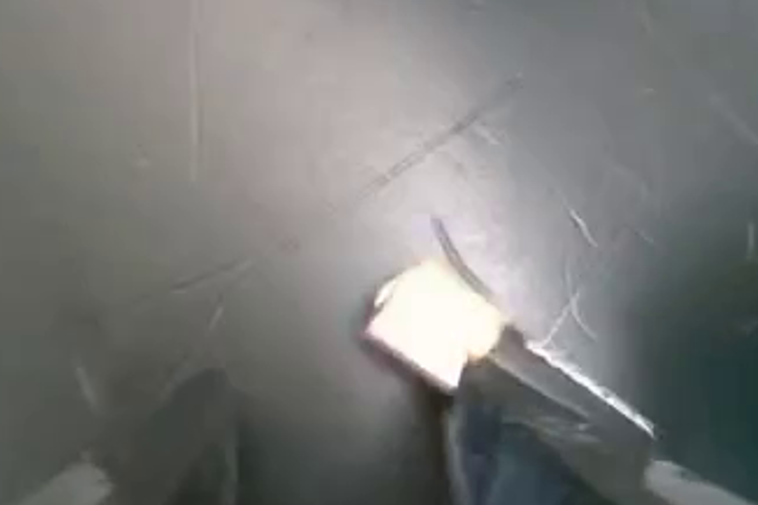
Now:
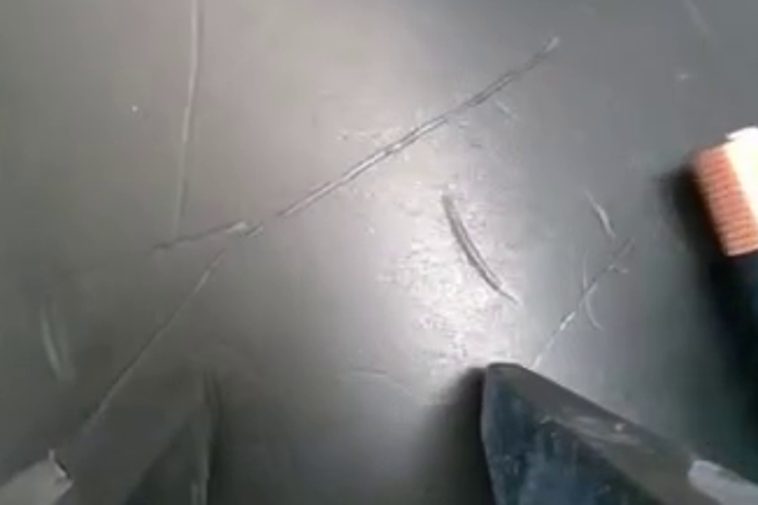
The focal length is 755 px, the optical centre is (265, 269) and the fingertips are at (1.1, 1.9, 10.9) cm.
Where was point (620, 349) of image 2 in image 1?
[606, 349]
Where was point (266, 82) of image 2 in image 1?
[264, 129]
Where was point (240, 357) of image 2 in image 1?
[257, 381]
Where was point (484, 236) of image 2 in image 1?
[472, 253]
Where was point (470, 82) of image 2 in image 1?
[451, 114]
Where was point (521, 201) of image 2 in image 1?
[506, 218]
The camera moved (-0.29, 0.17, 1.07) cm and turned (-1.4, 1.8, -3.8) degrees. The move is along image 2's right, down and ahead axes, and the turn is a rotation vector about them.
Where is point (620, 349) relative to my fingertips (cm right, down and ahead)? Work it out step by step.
Same point in image 1: (606, 349)
Lens distortion: small
Without the rotation = (606, 349) rotated by (1.4, -1.8, 3.8) degrees = (572, 351)
Shift in x = 572 - 620 = -48 px
Pixels from centre = 572 - 265 = 307 px
Depth = (focal length * move right - pixels from centre * move ahead) / shift = (755 * (-0.29) - 307 * 1.07) / (-48) = (-218.95 - 328.49) / (-48) = -547.44 / (-48) = 11.4 cm
Right of the camera = (x - centre x) * depth / focal length = (620 - 265) * 11.4 / 755 = 5.4 cm
Down from the camera = (y - centre y) * depth / focal length = (349 - 269) * 11.4 / 755 = 1.2 cm
Offset = (right, down, depth) - fingertips = (5.4, 1.2, 11.4) - (1.1, 1.9, 10.9) = (4.3, -0.7, 0.5) cm
Between the fingers? maybe
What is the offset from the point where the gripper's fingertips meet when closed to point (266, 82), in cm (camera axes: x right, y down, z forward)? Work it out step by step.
Same point in image 1: (264, 129)
Lens distortion: small
Without the rotation = (264, 129) rotated by (1.4, -1.8, 3.8) degrees = (250, 109)
Shift in y = 109 - 82 = 27 px
Pixels from centre = 109 - 269 = -160 px
Depth = (focal length * move down - pixels from centre * move ahead) / shift = (755 * 0.17 - (-160) * 1.07) / 27 = (128.35 - (-171.2)) / 27 = 299.55 / 27 = 11.1 cm
Right of the camera = (x - centre x) * depth / focal length = (266 - 265) * 11.1 / 755 = 0.0 cm
Down from the camera = (y - centre y) * depth / focal length = (82 - 269) * 11.1 / 755 = -2.7 cm
Offset = (right, down, depth) - fingertips = (0.0, -2.7, 11.1) - (1.1, 1.9, 10.9) = (-1.1, -4.6, 0.2) cm
Between the fingers? no
